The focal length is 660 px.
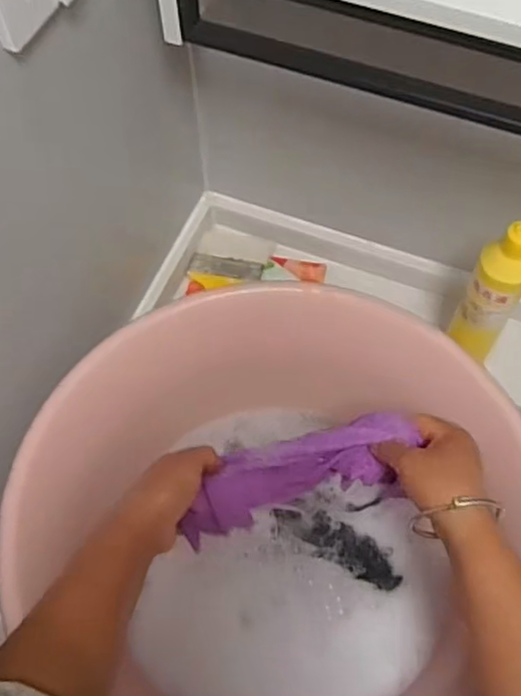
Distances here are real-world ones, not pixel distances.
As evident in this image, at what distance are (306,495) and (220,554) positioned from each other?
9.9 centimetres

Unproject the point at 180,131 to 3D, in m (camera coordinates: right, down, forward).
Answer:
(-0.084, -0.229, 0.731)

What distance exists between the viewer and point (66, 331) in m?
0.617

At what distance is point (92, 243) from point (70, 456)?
0.195m

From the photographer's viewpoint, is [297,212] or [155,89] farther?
[297,212]

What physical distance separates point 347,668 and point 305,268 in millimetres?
473

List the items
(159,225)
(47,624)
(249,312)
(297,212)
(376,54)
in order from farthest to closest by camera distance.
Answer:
(297,212)
(159,225)
(376,54)
(249,312)
(47,624)

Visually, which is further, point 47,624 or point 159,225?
point 159,225

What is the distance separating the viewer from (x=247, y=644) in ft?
1.827

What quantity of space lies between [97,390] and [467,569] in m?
0.336

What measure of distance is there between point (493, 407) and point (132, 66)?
0.422m

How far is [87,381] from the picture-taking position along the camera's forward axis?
0.568 m

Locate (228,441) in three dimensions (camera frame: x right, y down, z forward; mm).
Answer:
(-33, 97, 675)

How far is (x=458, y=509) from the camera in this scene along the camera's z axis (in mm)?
450

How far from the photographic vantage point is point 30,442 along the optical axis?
0.531 metres

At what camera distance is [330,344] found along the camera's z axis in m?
0.627

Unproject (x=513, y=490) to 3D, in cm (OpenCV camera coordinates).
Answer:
(21.2, 11.9, 53.4)

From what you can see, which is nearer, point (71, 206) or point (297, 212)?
point (71, 206)

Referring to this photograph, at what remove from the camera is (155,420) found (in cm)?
60.8

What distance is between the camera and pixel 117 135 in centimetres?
59.7

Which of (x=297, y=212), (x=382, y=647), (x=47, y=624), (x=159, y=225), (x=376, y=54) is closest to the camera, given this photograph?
(x=47, y=624)

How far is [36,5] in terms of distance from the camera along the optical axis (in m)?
0.448

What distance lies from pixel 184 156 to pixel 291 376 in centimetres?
29.2
